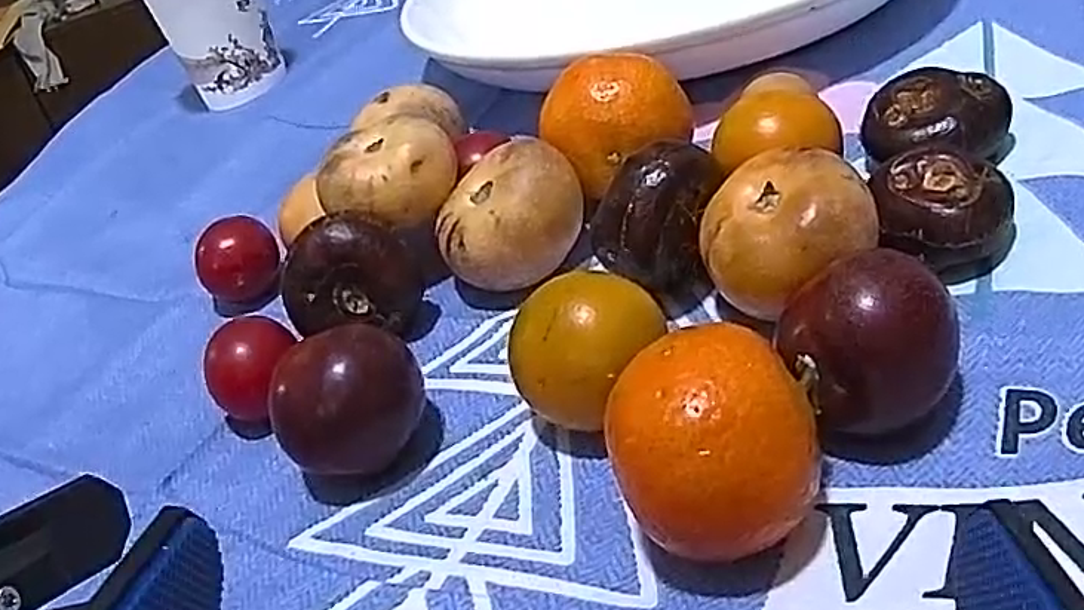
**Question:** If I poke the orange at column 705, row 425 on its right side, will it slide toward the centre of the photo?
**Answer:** Yes.

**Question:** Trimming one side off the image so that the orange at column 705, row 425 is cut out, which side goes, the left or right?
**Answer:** Right.

